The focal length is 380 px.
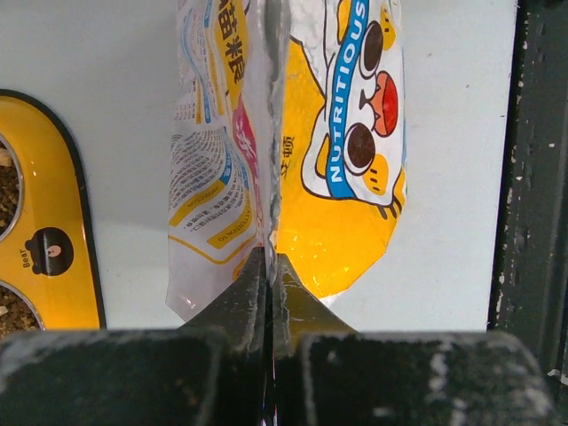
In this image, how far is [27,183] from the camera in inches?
15.05

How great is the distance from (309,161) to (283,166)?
0.055ft

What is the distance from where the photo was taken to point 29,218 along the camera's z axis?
1.267 ft

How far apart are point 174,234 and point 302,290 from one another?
0.373ft

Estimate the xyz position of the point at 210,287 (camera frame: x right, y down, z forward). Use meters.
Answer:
(-0.033, 0.033, 0.169)

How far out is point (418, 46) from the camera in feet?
1.161

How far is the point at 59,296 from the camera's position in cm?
40.1

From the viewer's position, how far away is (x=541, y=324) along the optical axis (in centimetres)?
36.0

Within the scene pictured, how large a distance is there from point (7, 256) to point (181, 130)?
273 millimetres

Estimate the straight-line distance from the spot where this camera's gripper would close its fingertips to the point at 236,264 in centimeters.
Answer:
2.4

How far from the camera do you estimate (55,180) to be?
1.312 ft

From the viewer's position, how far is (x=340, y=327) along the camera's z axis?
0.260ft

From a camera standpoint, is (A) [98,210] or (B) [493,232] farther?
(A) [98,210]

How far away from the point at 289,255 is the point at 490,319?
0.981ft

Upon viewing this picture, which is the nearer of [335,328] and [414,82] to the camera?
[335,328]

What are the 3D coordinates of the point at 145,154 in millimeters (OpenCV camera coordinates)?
(-149, -63, 407)

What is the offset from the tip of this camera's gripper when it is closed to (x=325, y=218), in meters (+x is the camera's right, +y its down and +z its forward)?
(0.024, -0.015, 0.026)

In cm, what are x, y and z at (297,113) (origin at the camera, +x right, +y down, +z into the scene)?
(0.5, -4.0, 15.4)

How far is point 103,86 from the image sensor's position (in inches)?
16.01

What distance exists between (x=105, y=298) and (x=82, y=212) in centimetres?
10.2

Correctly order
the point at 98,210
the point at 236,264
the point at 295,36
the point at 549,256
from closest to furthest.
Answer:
the point at 295,36
the point at 236,264
the point at 549,256
the point at 98,210

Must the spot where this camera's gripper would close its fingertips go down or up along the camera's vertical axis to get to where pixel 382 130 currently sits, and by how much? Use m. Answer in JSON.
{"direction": "up", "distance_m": 0.063}

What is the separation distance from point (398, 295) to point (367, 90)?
248mm

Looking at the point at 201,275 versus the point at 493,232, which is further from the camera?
the point at 493,232

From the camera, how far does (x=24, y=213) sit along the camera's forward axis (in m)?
0.387

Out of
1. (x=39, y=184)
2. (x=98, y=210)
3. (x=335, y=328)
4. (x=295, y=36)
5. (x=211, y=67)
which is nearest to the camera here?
(x=335, y=328)

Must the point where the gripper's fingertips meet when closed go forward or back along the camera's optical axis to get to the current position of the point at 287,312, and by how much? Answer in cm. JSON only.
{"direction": "back", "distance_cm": 6.2}
